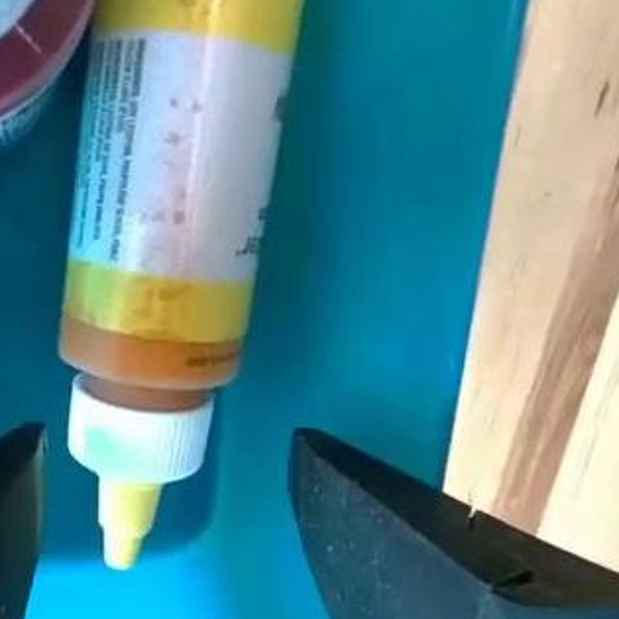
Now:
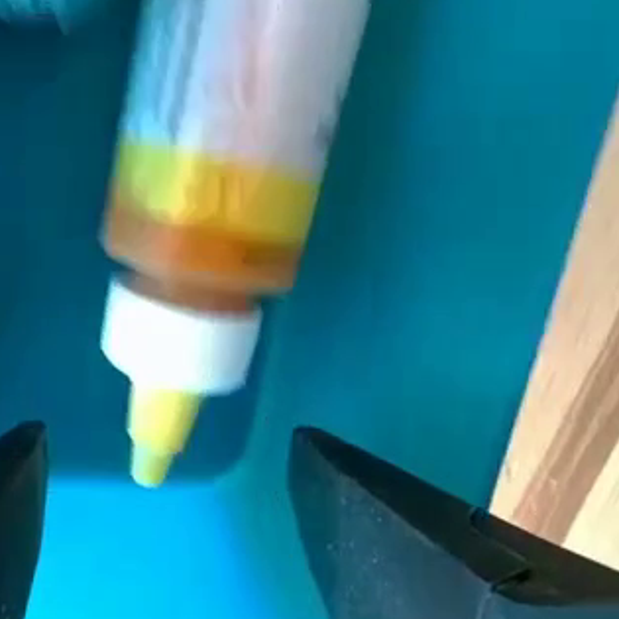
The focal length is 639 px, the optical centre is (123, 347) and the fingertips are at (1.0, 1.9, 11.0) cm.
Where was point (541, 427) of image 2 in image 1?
[492, 453]
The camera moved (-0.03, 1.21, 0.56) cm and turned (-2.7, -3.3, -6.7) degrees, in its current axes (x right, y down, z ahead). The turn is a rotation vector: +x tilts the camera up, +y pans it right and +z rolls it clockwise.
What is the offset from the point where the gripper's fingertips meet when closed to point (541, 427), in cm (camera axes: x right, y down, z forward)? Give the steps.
Match in image 1: (492, 453)
Lens distortion: small
With the camera's turn undone = (492, 453) rotated by (2.7, 3.3, 6.7) degrees = (526, 471)
Parallax in y = 471 − 427 = 44 px
Pixels from centre = 471 − 347 = 124 px
Depth = (focal length × move down − pixels from centre × move ahead) ÷ parallax = (639 × 1.21 − 124 × 0.56) ÷ 44 = (773.19 − 69.44) ÷ 44 = 703.75 ÷ 44 = 16.0 cm
Right of the camera = (x − centre x) × depth ÷ focal length = (541 − 123) × 16.0 ÷ 639 = 10.5 cm
Down from the camera = (y − centre y) × depth ÷ focal length = (427 − 347) × 16.0 ÷ 639 = 2.0 cm
Offset = (right, down, depth) − fingertips = (10.5, 2.0, 16.0) − (1.0, 1.9, 11.0) = (9.5, 0.1, 5.0) cm
Between the fingers? no
